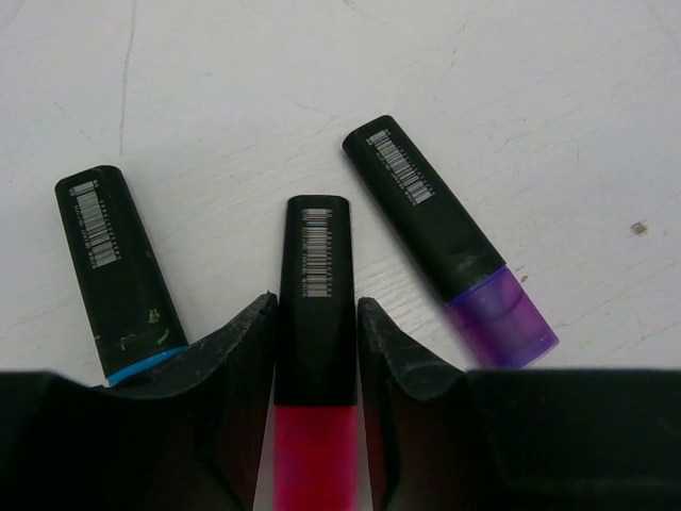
**Question:** Which one is deeper in the image, point (x=567, y=184) or point (x=53, y=351)?
1: point (x=53, y=351)
2: point (x=567, y=184)
**Answer:** 2

**Question:** depth of point (x=120, y=92)
1: 51.5 cm
2: 9.7 cm
3: 17.0 cm
4: 29.6 cm
**Answer:** 3

**Question:** What's the depth to point (x=421, y=44)?
1: 9.0 cm
2: 18.5 cm
**Answer:** 2

**Question:** Point (x=520, y=278) — depth?
1: 16.1 cm
2: 27.9 cm
3: 48.5 cm
**Answer:** 1

**Question:** From the viewpoint of this shot, is point (x=225, y=198) under 7 cm away?
1: Yes
2: No
**Answer:** 2

**Question:** Compute the depth of point (x=248, y=136) in camera coordinates.
1: 28.6 cm
2: 16.8 cm
**Answer:** 2

